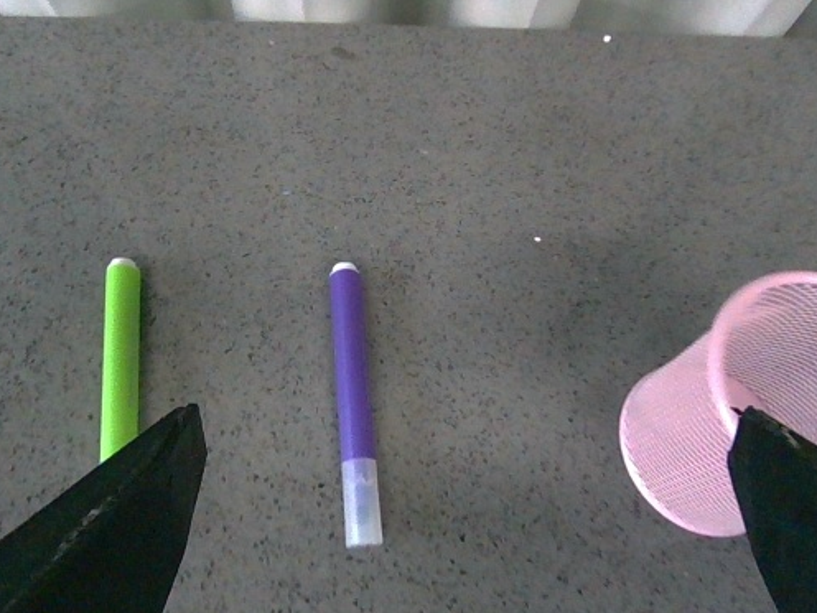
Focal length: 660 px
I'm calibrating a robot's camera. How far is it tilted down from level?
63 deg

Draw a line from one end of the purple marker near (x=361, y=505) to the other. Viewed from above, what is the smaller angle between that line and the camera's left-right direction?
84 deg

